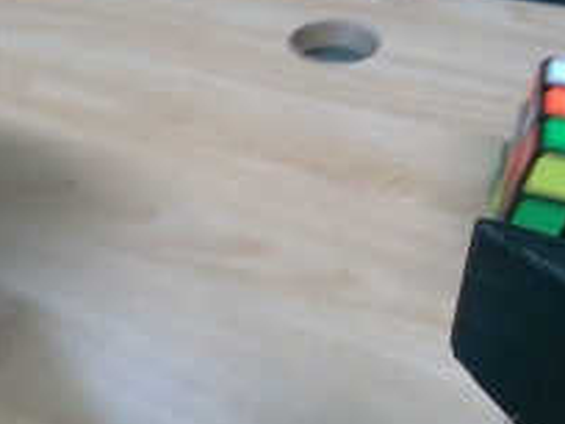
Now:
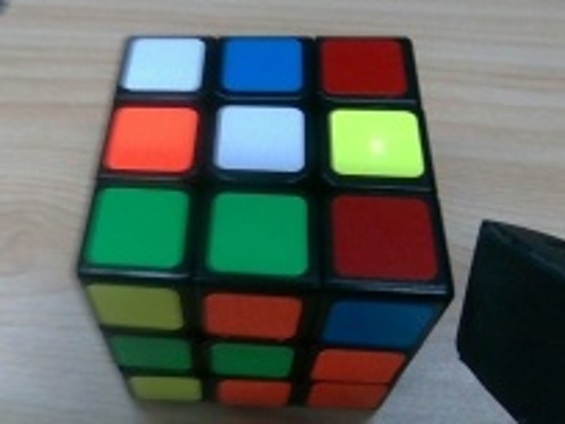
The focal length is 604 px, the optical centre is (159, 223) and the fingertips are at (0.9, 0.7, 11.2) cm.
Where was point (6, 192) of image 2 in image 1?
[391, 152]
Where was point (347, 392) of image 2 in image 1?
out of view
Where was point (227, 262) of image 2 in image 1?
out of view
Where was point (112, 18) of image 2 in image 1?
[458, 70]
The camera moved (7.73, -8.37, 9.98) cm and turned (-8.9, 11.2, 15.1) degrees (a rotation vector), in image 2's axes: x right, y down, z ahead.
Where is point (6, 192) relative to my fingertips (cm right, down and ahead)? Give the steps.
In image 1: (391, 152)
Lens distortion: small
With the camera's turn undone = (391, 152) rotated by (8.9, -11.2, -15.1) degrees = (233, 18)
Disparity in x = 233 − 6 = 227 px
Pixels from centre = 233 − 159 = 74 px
Depth = (focal length × move right − pixels from centre × move ahead) ÷ disparity = (604 × 7.73 − 74 × 9.98) ÷ 227 = (4668.92 − 738.52) ÷ 227 = 3930.4 ÷ 227 = 17.3 cm
Right of the camera = (x − centre x) × depth ÷ focal length = (6 − 159) × 17.3 ÷ 604 = -4.4 cm
Down from the camera = (y − centre y) × depth ÷ focal length = (192 − 223) × 17.3 ÷ 604 = -0.9 cm
From the fingertips = (right, down, depth) − fingertips = (-4.4, -0.9, 17.3) − (0.9, 0.7, 11.2) = (-5.3, -1.6, 6.1) cm
Between the fingers? no
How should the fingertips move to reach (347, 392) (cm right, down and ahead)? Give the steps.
In image 1: out of view, so can't triangulate
Depth ≈ 11.9 cm
Right of the camera = (x − centre x) × depth ÷ focal length = (347 − 159) × 11.9 ÷ 604 = 3.7 cm
Down from the camera = (y − centre y) × depth ÷ focal length = (392 − 223) × 11.9 ÷ 604 = 3.3 cm
From the fingertips = (right, down, depth) − fingertips = (3.7, 3.3, 11.9) − (0.9, 0.7, 11.2) = (2.8, 2.6, 0.7) cm
Between the fingers? no
